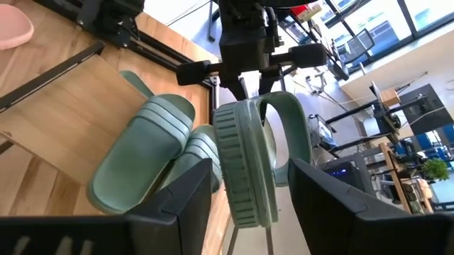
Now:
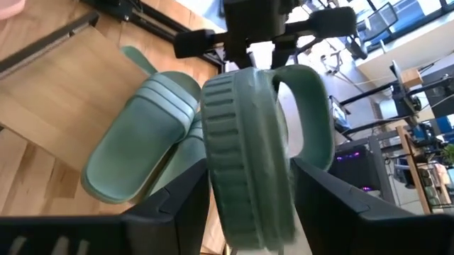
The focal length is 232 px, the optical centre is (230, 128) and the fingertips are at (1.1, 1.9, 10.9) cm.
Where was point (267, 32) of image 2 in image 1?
[255, 66]
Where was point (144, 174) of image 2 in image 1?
[144, 188]
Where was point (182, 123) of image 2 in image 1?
[179, 141]
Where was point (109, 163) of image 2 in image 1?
[113, 178]
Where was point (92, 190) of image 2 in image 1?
[97, 202]
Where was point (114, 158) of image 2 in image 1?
[117, 173]
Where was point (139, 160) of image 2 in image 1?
[140, 174]
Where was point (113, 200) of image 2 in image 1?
[116, 211]
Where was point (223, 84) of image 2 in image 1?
[228, 114]
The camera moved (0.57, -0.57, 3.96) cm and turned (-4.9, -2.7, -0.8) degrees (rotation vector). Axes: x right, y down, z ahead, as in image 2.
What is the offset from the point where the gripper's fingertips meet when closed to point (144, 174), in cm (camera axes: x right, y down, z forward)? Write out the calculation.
Same point in image 1: (144, 188)
Lens distortion: small
With the camera's turn undone = (144, 188) rotated by (4.9, 2.7, 0.8) degrees = (157, 165)
Shift in x = 157 - 144 = 13 px
Pixels from centre = 157 - 230 = -73 px
Depth = (focal length * move right - pixels from centre * move ahead) / shift = (232 * 0.57 - (-73) * 3.96) / 13 = (132.24 - (-289.08)) / 13 = 421.32 / 13 = 32.4 cm
Right of the camera = (x - centre x) * depth / focal length = (144 - 230) * 32.4 / 232 = -12.0 cm
Down from the camera = (y - centre y) * depth / focal length = (174 - 128) * 32.4 / 232 = 6.4 cm
Offset = (right, down, depth) - fingertips = (-12.0, 6.4, 32.4) - (1.1, 1.9, 10.9) = (-13.1, 4.5, 21.5) cm
If I closed now, would that point be between the fingertips? no
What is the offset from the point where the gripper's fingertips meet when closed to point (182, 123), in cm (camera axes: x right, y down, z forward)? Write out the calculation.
Same point in image 1: (179, 141)
Lens distortion: small
With the camera's turn undone = (179, 141) rotated by (4.9, 2.7, 0.8) degrees = (190, 120)
Shift in x = 190 - 182 = 8 px, too small to triangulate
Estimated depth ~ 35.9 cm
Right of the camera = (x - centre x) * depth / focal length = (182 - 230) * 35.9 / 232 = -7.4 cm
Down from the camera = (y - centre y) * depth / focal length = (123 - 128) * 35.9 / 232 = -0.8 cm
Offset = (right, down, depth) - fingertips = (-7.4, -0.8, 35.9) - (1.1, 1.9, 10.9) = (-8.5, -2.7, 25.0) cm
If I closed now, would that point be between the fingertips? no
